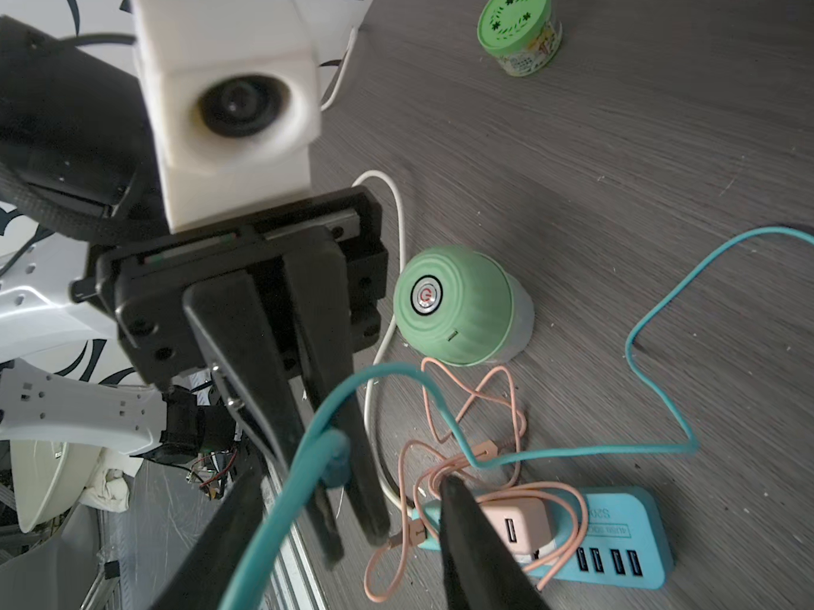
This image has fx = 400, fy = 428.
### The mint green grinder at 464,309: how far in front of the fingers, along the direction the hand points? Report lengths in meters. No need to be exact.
Roughly 0.18 meters.

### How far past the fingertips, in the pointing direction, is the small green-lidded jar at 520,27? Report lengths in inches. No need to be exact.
Roughly 14 inches.

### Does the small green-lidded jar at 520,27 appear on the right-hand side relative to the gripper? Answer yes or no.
Yes.

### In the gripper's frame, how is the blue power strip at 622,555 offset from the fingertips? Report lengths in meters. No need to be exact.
Right by 0.16 meters; down by 0.18 meters; forward by 0.09 meters.

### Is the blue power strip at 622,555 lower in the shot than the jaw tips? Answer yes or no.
Yes.

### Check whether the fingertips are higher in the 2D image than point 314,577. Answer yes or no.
Yes.

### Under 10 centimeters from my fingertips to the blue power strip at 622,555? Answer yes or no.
No.

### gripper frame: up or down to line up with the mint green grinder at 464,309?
Down.

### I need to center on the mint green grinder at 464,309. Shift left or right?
Right.

